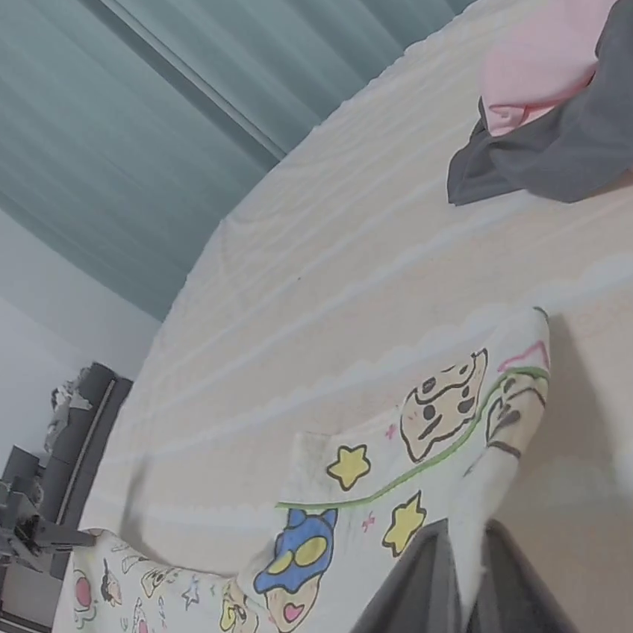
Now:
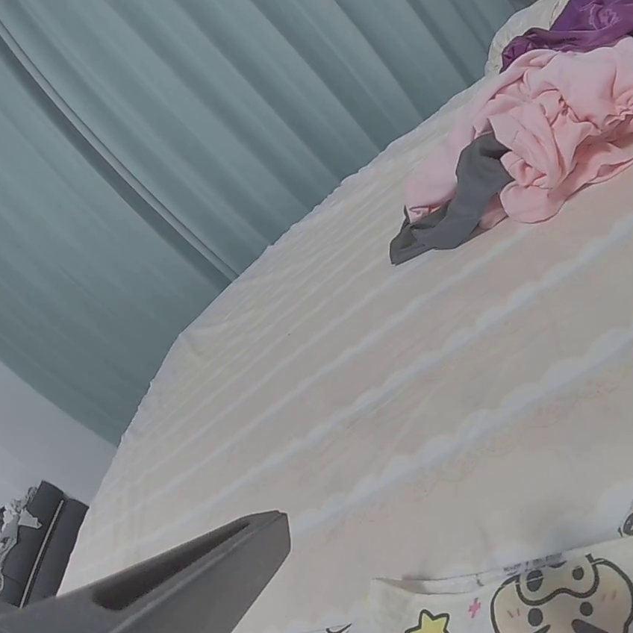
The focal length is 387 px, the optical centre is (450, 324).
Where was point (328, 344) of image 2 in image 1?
[335, 330]
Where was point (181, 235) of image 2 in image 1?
[224, 112]
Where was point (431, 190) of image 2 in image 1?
[533, 77]
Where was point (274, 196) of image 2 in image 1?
[332, 71]
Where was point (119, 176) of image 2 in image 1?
[154, 50]
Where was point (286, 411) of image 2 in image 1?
[266, 433]
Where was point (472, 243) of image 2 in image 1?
[610, 204]
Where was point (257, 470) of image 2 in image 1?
[225, 516]
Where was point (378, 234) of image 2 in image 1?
[434, 137]
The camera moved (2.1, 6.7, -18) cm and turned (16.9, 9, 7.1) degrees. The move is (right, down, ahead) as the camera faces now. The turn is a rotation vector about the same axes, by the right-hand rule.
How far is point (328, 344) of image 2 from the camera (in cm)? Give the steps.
Match in image 1: (335, 330)
Lens distortion: small
Without the rotation = (335, 330) rotated by (-16.9, -9, -7.1) degrees = (265, 473)
Shift in y = 473 - 344 = 129 px
Pixels from centre = 473 - 324 = 149 px
Depth = (focal length * move down - pixels from centre * move ahead) / shift = (387 * 6.7 - 149 * (-18)) / 129 = (2592.9 - (-2682)) / 129 = 5274.9 / 129 = 40.9 cm
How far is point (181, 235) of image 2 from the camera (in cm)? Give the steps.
Match in image 1: (224, 112)
Lens distortion: too large to triangulate
Depth by eye ≈ 138.4 cm
